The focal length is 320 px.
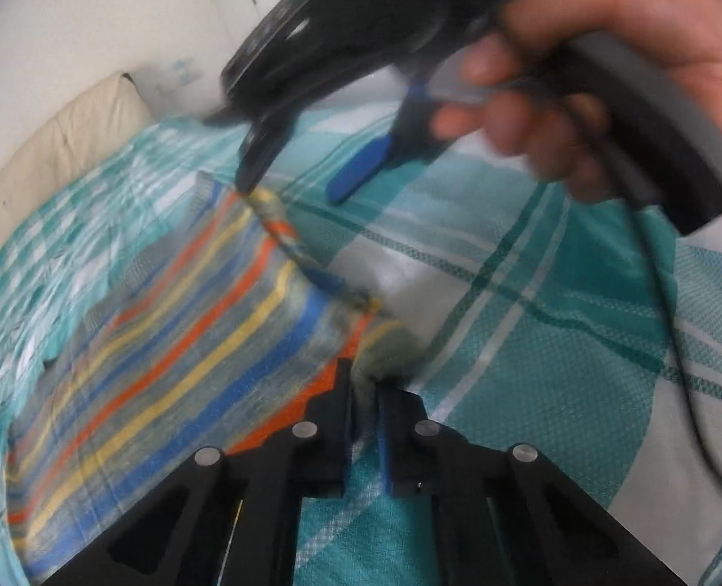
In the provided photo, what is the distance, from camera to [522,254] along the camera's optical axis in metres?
0.14

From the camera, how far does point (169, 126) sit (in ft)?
3.17

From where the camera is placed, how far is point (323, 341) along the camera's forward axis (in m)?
0.14

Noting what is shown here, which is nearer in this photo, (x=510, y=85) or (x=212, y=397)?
(x=510, y=85)

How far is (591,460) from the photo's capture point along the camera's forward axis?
2.90 inches

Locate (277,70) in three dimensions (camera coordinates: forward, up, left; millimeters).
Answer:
(93, 82, 31)

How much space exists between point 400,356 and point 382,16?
12.5 centimetres

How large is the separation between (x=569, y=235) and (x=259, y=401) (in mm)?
169

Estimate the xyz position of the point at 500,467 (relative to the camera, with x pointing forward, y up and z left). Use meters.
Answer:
(0.065, -0.043, -0.034)

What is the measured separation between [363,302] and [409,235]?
0.05 m

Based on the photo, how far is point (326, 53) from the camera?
89 millimetres

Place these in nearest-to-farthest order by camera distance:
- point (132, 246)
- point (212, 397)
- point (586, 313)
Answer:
point (586, 313) → point (212, 397) → point (132, 246)

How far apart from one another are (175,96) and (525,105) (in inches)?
71.28

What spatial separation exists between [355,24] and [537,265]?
0.411 ft

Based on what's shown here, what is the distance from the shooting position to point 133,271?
236 millimetres

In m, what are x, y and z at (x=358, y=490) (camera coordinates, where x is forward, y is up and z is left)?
(0.093, -0.067, 0.001)

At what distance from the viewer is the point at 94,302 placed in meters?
0.24

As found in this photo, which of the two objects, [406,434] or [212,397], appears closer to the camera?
[406,434]

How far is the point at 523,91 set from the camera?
81 mm

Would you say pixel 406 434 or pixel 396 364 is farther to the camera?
pixel 396 364

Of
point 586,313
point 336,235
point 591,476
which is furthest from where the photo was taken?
point 336,235

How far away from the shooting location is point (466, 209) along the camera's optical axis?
16.6cm

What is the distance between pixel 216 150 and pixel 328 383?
460 mm
